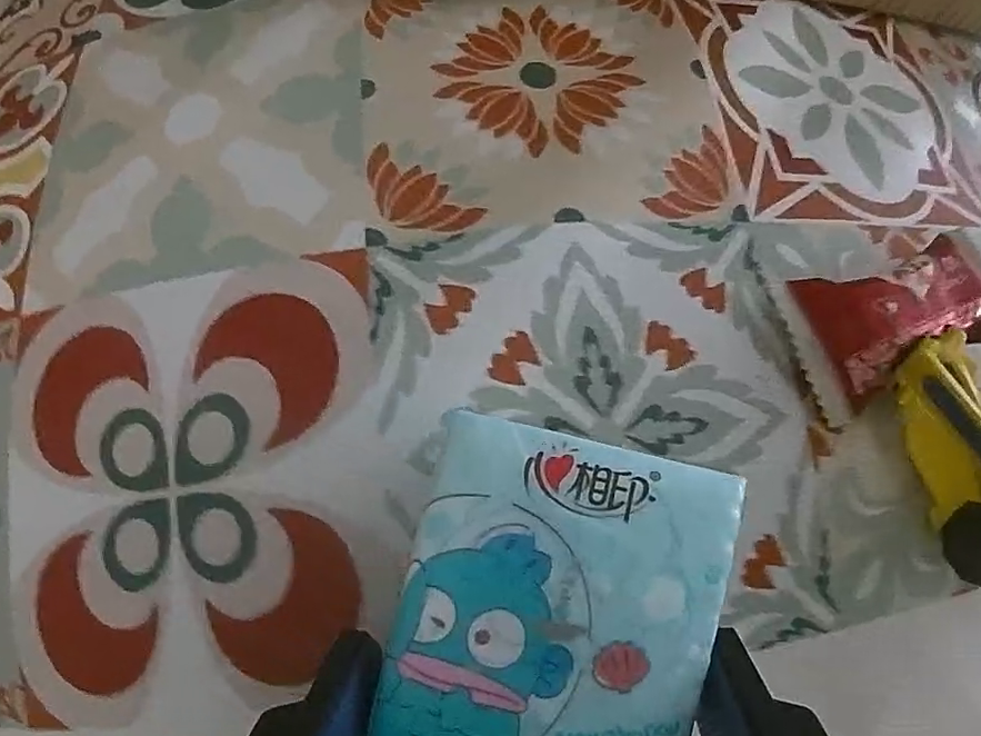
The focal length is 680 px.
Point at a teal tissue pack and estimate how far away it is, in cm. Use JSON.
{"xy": [546, 656], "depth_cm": 10.1}
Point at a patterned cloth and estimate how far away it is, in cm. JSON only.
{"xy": [120, 360], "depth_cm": 13.3}
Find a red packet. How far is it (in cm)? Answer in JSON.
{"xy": [861, 325], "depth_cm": 13.6}
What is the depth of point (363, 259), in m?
0.14
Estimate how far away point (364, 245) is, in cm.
14.4
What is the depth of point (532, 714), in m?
0.10
